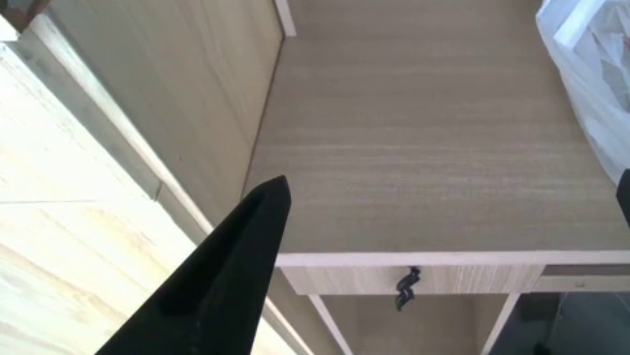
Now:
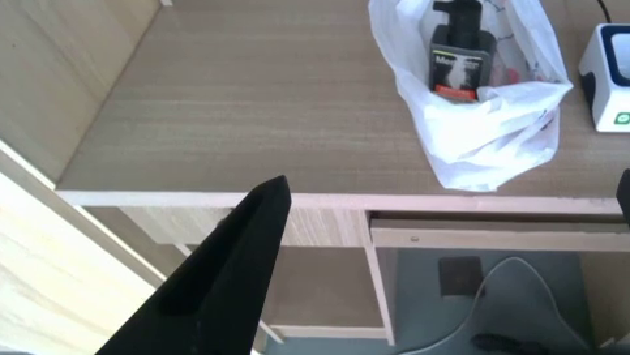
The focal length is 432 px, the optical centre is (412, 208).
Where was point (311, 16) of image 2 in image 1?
[448, 45]
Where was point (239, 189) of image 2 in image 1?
[432, 249]
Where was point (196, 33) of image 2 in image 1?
[330, 66]
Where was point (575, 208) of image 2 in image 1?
out of view
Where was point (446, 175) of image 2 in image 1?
out of view
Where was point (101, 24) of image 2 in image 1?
[250, 63]
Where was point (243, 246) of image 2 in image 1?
on the gripper
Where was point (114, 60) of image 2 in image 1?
[258, 101]
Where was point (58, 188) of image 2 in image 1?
hidden
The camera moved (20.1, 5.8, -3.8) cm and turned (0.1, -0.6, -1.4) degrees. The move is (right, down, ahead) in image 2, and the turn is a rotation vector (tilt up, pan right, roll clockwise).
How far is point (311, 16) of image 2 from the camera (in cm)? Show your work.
Match in image 1: (448, 45)
Lens distortion: small
With the camera's turn undone = (448, 45) rotated by (-0.1, 0.6, 1.4) degrees = (456, 47)
Parallax in x = 456 - 311 = 145 px
Pixels from centre = 456 - 412 = 44 px
Depth = (focal length * move right - pixels from centre * move ahead) / parallax = (432 * 20.1 - 44 * (-3.8)) / 145 = (8683.2 - (-167.2)) / 145 = 8850.4 / 145 = 61.0 cm
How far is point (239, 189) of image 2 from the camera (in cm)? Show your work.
Match in image 1: (432, 249)
Lens distortion: small
With the camera's turn undone = (432, 249) rotated by (-0.1, 0.6, 1.4) degrees = (436, 250)
Parallax in x = 436 - 239 = 197 px
Pixels from centre = 436 - 412 = 24 px
Depth = (focal length * move right - pixels from centre * move ahead) / parallax = (432 * 20.1 - 24 * (-3.8)) / 197 = (8683.2 - (-91.2)) / 197 = 8774.4 / 197 = 44.5 cm
